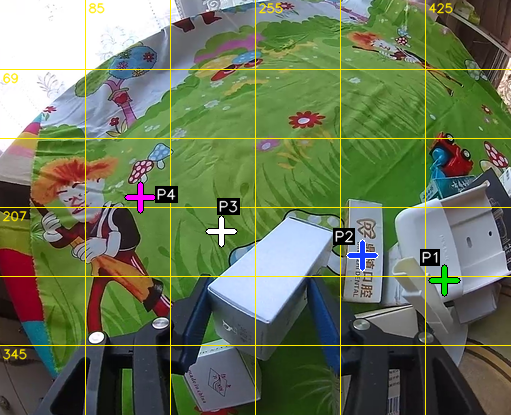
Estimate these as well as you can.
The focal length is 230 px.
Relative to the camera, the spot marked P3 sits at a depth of 0.197m.
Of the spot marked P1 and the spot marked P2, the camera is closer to the spot marked P1.
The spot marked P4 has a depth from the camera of 0.230m.
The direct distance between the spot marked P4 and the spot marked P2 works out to 0.224m.
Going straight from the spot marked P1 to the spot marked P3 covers 0.173m.
